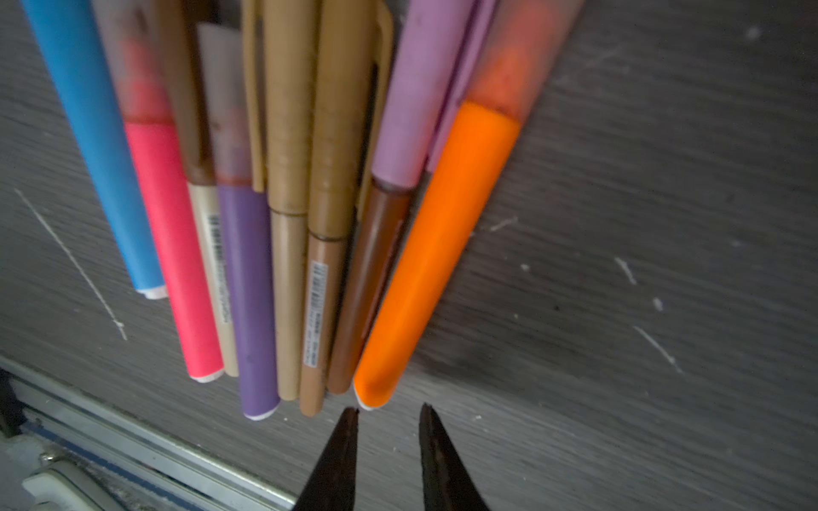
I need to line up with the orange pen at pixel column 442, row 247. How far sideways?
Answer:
Roughly 1.4 cm right for the orange pen at pixel column 442, row 247.
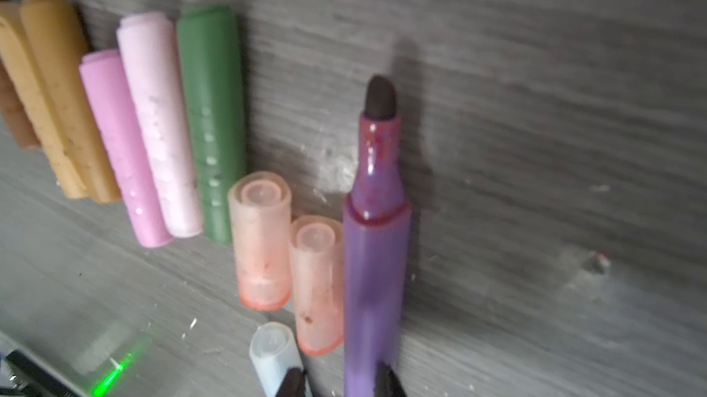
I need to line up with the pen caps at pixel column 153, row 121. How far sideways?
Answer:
Roughly 4.6 cm left for the pen caps at pixel column 153, row 121.
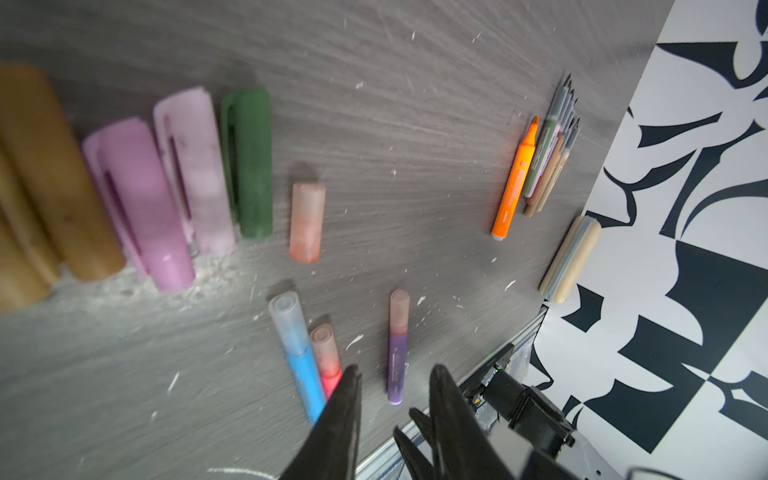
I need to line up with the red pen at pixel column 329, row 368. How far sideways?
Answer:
Roughly 4.3 cm left for the red pen at pixel column 329, row 368.
